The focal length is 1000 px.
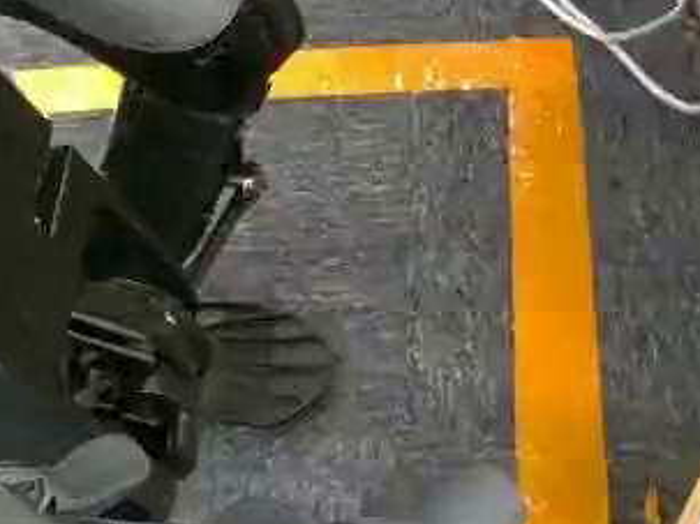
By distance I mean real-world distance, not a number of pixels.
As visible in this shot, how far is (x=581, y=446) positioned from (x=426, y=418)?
4.60 inches

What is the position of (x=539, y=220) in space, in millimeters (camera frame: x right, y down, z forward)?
(162, -37, 888)

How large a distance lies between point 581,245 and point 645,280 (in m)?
0.06

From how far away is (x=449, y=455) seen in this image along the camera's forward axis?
0.77 m

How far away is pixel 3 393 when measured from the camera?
0.28 m

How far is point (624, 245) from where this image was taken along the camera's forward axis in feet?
2.86

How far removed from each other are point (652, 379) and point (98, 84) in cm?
59.4

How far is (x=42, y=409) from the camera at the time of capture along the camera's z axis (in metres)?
0.29

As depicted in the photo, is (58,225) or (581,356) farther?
(581,356)

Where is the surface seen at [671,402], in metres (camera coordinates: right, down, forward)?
(0.244, 0.108, 0.794)

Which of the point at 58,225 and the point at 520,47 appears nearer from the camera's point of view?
the point at 58,225

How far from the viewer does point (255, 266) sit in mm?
871

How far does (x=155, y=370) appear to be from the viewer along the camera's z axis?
33.7 cm

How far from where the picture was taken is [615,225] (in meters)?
0.88

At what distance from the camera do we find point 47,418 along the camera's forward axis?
29.9 centimetres

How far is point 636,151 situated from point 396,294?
263mm

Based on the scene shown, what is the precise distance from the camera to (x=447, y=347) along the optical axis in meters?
0.82

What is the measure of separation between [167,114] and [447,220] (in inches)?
17.01

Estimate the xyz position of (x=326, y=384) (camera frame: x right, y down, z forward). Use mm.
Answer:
(-20, 97, 799)

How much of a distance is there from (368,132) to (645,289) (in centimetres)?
28.7
